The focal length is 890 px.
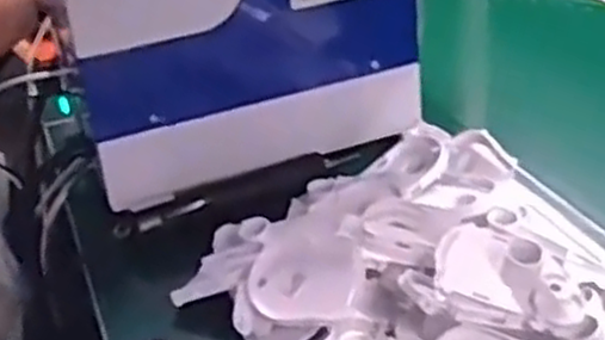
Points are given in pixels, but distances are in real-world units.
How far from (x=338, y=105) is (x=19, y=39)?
419mm

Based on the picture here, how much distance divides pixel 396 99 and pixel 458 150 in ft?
0.266

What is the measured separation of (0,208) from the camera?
118.4 cm

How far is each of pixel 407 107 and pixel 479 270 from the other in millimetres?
298

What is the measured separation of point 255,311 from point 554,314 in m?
0.206

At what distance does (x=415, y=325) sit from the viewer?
0.644m

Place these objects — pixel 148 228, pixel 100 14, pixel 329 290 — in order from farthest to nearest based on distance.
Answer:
1. pixel 148 228
2. pixel 100 14
3. pixel 329 290

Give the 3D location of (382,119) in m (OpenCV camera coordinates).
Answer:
(0.078, -0.049, 0.872)

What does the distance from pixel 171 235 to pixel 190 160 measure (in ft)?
0.230

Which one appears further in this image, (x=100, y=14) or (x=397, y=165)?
(x=397, y=165)

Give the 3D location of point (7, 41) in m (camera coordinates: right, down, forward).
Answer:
(-0.342, -0.149, 1.020)

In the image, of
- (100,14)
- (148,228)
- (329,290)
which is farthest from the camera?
(148,228)

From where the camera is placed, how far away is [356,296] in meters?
0.625

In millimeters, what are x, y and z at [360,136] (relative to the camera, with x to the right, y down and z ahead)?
(57, -33, 869)

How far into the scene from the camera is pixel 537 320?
0.580m

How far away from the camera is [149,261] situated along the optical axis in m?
0.803

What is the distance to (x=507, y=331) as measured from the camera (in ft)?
1.924

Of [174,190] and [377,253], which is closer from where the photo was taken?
[377,253]

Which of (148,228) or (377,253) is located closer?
(377,253)

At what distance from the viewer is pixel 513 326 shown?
0.585 meters

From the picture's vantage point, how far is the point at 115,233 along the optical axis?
2.561 feet

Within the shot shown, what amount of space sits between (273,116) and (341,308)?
10.33 inches

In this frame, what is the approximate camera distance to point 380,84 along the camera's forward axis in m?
0.858
